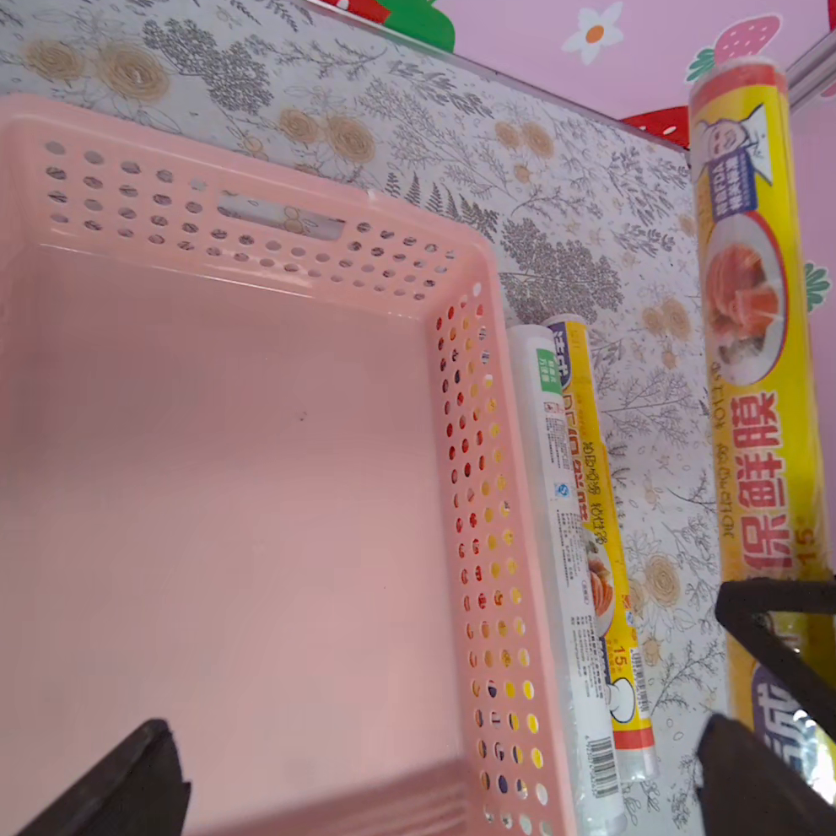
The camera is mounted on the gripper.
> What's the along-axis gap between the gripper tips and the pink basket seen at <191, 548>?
The pink basket seen at <191, 548>: 0.166 meters.
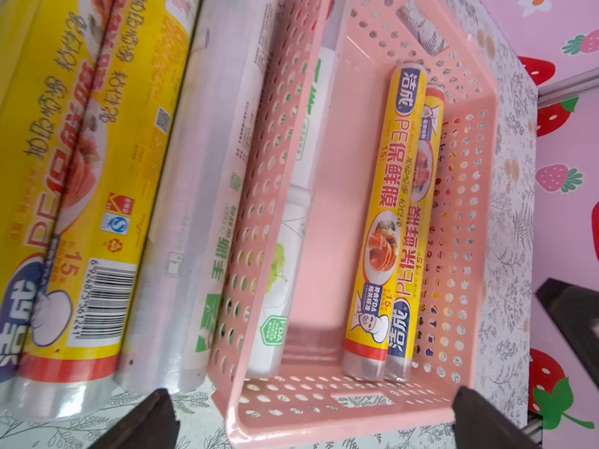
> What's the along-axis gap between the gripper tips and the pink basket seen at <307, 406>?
The pink basket seen at <307, 406>: 0.057 meters.
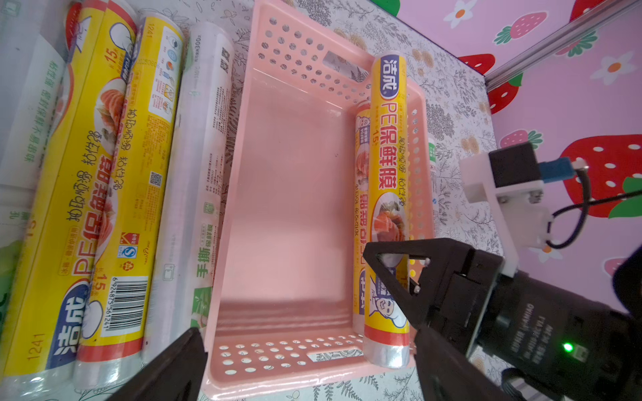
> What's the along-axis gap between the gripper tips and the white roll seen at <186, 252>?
The white roll seen at <186, 252>: 0.089 meters.
